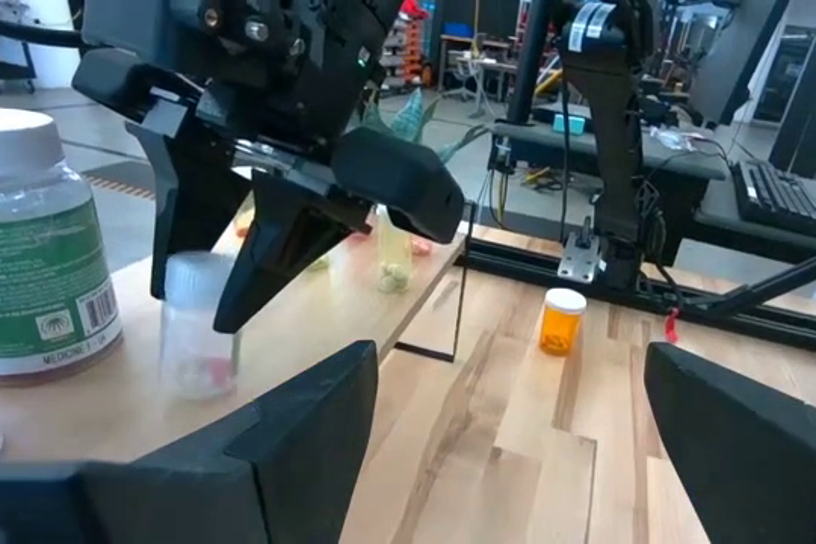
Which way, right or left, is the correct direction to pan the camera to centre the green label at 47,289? left
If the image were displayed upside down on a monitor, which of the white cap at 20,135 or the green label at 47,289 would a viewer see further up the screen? the green label
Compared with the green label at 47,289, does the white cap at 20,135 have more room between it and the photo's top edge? no
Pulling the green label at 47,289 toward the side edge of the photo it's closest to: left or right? left
